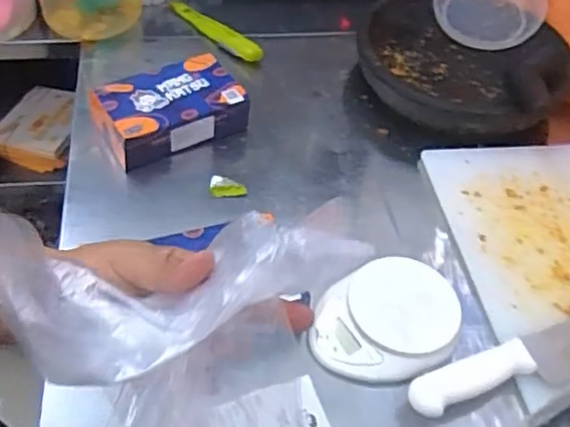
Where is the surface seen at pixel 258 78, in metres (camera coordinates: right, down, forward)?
(-0.039, -0.201, 0.958)

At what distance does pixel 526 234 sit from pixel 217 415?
40.9 cm

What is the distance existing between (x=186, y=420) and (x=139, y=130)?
34.0 cm

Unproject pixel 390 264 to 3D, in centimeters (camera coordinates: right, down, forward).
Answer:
(10.9, 5.2, 70.8)

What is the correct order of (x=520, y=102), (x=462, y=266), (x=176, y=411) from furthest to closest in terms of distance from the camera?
1. (x=520, y=102)
2. (x=462, y=266)
3. (x=176, y=411)

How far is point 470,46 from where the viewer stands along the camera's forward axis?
3.088 ft

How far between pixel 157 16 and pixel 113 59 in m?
0.142

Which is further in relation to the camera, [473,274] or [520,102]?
[520,102]

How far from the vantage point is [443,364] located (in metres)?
0.649

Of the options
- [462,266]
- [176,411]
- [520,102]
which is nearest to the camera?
[176,411]

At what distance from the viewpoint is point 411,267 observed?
70.3cm

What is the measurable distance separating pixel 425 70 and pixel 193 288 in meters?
0.665

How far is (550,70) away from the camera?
0.891 meters

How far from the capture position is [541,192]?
2.695 feet

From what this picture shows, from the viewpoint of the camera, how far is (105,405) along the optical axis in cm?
59.3

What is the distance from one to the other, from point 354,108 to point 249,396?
17.67 inches

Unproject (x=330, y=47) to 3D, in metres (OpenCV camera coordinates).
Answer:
(0.070, -0.259, 1.007)

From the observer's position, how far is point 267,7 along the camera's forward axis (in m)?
1.089

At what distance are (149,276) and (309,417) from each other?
322 mm

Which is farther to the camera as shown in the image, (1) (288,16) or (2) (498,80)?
(1) (288,16)

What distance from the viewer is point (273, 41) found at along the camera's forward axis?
3.373 feet

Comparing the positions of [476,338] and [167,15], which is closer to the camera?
[476,338]

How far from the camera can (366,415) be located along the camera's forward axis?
646mm
